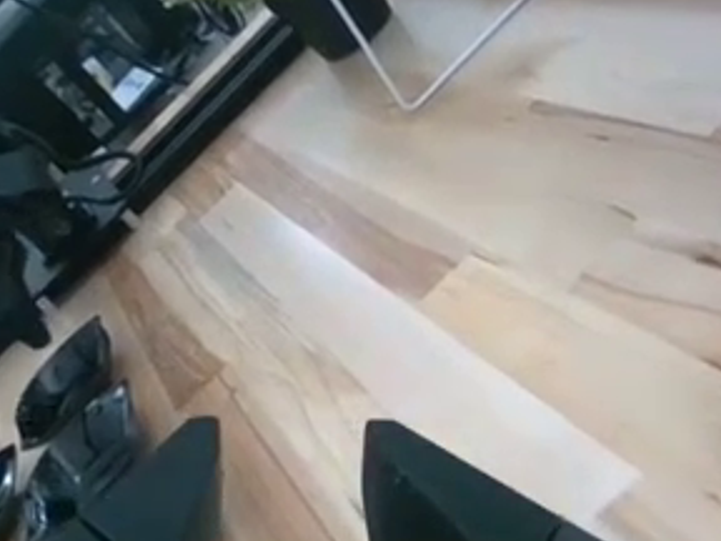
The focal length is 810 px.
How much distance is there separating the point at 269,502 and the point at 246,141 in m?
0.37

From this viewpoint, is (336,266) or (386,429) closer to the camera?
(386,429)

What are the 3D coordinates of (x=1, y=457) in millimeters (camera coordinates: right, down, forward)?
(-245, 128, 517)

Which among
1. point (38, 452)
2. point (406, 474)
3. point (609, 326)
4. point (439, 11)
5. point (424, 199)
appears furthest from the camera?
point (439, 11)

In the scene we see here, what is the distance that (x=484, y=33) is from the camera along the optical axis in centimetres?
54.9

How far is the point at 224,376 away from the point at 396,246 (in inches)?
4.83

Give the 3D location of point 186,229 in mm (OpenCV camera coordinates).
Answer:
(-138, -33, 630)

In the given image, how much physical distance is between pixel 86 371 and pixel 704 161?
373 millimetres

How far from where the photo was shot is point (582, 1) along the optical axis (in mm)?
509

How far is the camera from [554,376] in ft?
1.09

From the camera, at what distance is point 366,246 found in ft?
1.53

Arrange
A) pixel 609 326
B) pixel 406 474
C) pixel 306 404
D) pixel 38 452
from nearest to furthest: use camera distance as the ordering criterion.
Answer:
1. pixel 406 474
2. pixel 609 326
3. pixel 306 404
4. pixel 38 452

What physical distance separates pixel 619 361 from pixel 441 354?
3.14 inches

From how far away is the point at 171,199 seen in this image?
687 millimetres

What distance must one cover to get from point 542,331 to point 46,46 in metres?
1.07

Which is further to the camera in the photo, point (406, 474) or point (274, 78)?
point (274, 78)

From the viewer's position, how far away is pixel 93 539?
0.218ft

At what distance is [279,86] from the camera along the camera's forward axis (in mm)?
711

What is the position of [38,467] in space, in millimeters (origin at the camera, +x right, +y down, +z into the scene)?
(-196, 120, 466)

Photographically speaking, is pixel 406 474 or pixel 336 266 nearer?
pixel 406 474

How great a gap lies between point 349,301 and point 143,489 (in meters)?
0.36

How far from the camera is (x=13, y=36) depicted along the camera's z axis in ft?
3.83

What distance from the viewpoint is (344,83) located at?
631 millimetres
